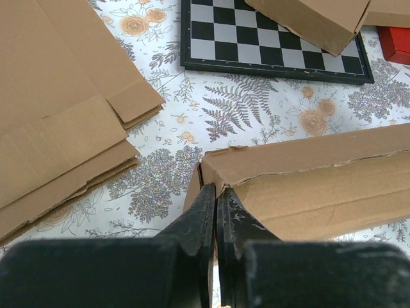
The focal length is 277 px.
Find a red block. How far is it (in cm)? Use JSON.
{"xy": [405, 45], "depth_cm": 49.3}
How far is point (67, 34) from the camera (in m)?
0.376
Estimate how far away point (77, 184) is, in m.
0.270
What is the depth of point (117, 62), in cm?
36.8
